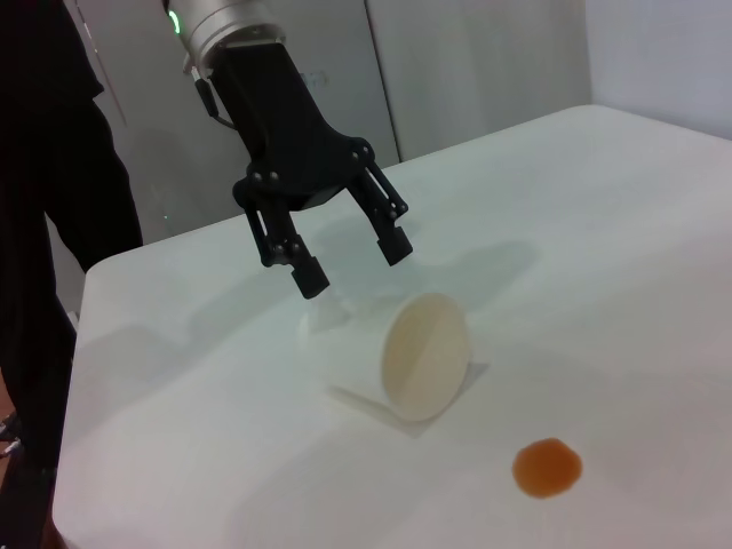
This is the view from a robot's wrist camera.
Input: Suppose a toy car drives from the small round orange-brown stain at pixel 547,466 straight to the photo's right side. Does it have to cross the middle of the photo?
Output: No
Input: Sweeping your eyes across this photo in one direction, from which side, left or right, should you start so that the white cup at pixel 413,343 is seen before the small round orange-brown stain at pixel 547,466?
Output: Left
